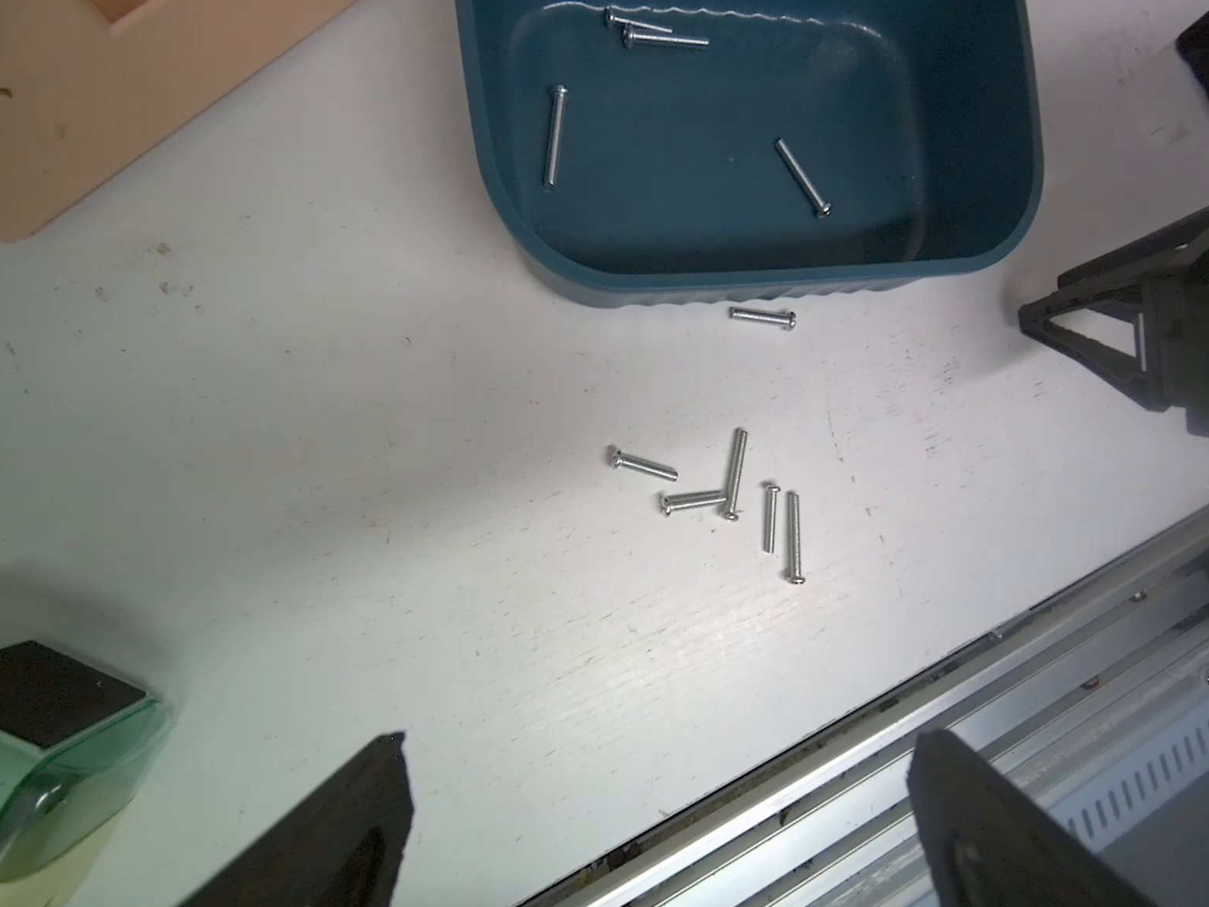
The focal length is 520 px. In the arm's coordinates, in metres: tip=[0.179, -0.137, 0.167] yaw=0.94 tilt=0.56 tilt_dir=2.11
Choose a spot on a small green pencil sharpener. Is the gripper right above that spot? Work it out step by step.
Small green pencil sharpener: at (47, 737)
Going straight down, the gripper lands at: (590, 590)
Gap right in the picture ≈ -0.176 m
Gap up in the picture ≈ -0.027 m
Picture right, in the arm's axes = (cos(yaw), sin(yaw)) = (cos(0.94), sin(0.94)) = (0.590, 0.808)
Picture up, in the arm's axes = (-sin(yaw), cos(yaw)) = (-0.808, 0.590)
Move = gap right * picture right + gap up * picture up = -0.176 * (0.590, 0.808) + (-0.027) * (-0.808, 0.590) = (-0.082, -0.158) m
New position = tip + move = (0.179, -0.137) + (-0.082, -0.158) = (0.097, -0.295) m
Length of the move = sqrt((-0.082)^2 + (-0.158)^2) = 0.178 m
Lined up (within 0.02 m)? 0.178 >= 0.02, so no
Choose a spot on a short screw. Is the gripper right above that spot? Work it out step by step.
Short screw: at (772, 491)
Going straight down, the gripper lands at: (590, 590)
Gap right in the picture ≈ 0.091 m
Gap up in the picture ≈ 0.043 m
Picture right, in the arm's axes = (cos(yaw), sin(yaw)) = (cos(0.94), sin(0.94)) = (0.590, 0.808)
Picture up, in the arm's axes = (-sin(yaw), cos(yaw)) = (-0.808, 0.590)
Move = gap right * picture right + gap up * picture up = 0.091 * (0.590, 0.808) + 0.043 * (-0.808, 0.590) = (0.019, 0.099) m
New position = tip + move = (0.179, -0.137) + (0.019, 0.099) = (0.198, -0.038) m
Length of the move = sqrt(0.019^2 + 0.099^2) = 0.101 m
Lined up (within 0.02 m)? 0.101 >= 0.02, so no
